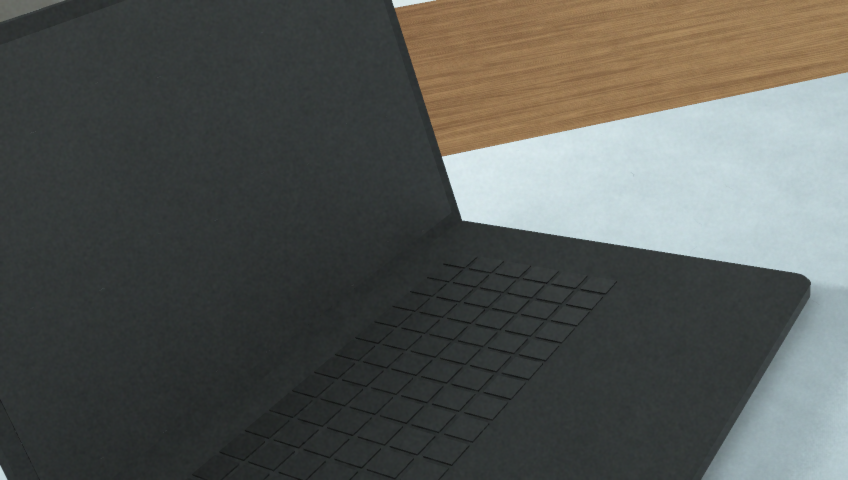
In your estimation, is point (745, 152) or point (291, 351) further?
point (745, 152)

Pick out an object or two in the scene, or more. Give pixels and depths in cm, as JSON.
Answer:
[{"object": "laptop", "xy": [320, 273], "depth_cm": 62.4}]

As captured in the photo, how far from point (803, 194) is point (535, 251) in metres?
0.200

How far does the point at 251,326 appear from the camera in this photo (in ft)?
1.901

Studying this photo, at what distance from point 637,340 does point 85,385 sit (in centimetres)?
28.1

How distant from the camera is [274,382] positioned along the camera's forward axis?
0.579 meters

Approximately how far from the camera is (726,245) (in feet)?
2.239

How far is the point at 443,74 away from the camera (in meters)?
4.172

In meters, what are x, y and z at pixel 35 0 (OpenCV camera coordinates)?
(-0.912, -0.562, 2.525)

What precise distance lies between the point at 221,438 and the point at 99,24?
21.0cm

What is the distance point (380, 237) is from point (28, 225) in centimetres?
24.2

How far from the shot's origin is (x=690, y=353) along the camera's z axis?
1.823 ft

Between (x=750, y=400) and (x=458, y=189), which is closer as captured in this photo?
(x=750, y=400)

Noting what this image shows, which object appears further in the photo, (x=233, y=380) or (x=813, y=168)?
(x=813, y=168)

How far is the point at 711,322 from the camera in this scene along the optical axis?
22.84 inches

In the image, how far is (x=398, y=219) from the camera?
683 millimetres

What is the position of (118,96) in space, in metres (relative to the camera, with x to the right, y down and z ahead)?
(-0.148, -0.069, 0.520)

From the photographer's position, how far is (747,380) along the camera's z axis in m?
0.529
